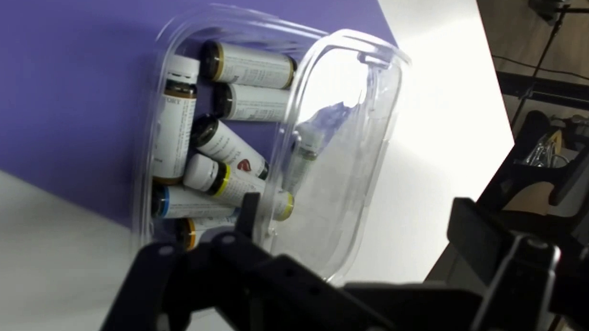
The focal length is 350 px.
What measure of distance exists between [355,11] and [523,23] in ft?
7.117

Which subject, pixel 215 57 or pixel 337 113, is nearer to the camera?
pixel 215 57

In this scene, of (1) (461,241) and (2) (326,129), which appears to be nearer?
(1) (461,241)

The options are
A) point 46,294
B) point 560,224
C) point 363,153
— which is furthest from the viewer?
point 560,224

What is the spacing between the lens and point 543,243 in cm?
11.6

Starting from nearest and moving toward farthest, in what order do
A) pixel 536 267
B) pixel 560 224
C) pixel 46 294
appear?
pixel 536 267
pixel 46 294
pixel 560 224

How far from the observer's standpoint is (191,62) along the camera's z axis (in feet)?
0.655

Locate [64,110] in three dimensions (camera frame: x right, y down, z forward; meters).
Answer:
(-0.128, -0.030, 0.194)

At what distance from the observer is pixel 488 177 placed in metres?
0.574

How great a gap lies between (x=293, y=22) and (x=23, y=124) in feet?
0.591

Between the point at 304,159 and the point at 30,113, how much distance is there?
7.21 inches

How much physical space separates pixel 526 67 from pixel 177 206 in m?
2.532

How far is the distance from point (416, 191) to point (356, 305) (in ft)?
1.329

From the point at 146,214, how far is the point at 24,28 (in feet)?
0.405

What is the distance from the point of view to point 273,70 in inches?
9.16

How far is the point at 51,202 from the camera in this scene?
207mm

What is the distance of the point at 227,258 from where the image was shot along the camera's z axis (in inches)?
4.12

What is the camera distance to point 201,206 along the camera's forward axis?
9.32 inches

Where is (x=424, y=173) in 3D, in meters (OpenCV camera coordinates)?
(0.167, 0.011, 0.451)

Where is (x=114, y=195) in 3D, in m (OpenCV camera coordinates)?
(-0.117, 0.020, 0.227)

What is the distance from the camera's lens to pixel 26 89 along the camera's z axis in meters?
0.181

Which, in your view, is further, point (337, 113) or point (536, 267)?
point (337, 113)

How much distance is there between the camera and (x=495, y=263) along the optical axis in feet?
0.417
